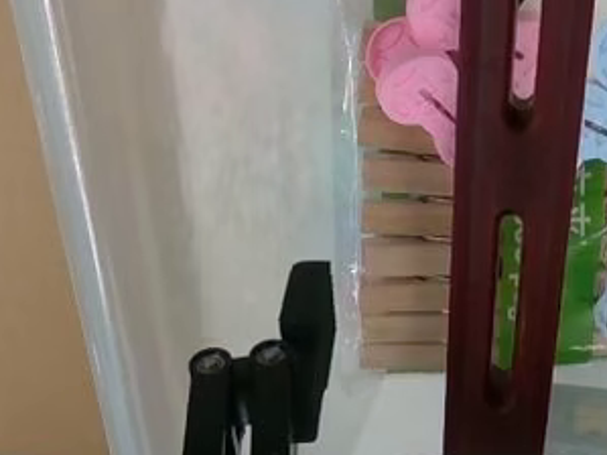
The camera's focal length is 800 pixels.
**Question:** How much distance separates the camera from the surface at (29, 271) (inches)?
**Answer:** 18.5 in

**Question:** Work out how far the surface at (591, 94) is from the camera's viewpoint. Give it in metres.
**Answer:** 0.241 m

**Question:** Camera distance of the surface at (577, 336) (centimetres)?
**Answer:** 29.7 cm

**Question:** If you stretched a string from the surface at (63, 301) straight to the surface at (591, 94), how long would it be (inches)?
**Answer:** 13.1 in

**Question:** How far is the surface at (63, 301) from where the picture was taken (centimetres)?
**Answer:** 47.2 cm

